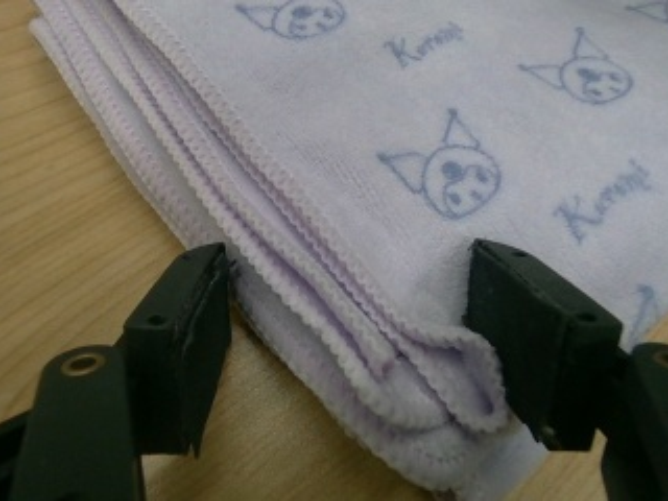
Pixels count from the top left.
pixel (13, 57)–the towel at (487, 126) distance - 14.3 centimetres
viewer distance to pixel (585, 122) - 10.8 centimetres
pixel (616, 297) depth estimate - 9.5 centimetres
pixel (13, 57) z-depth - 13.5 centimetres
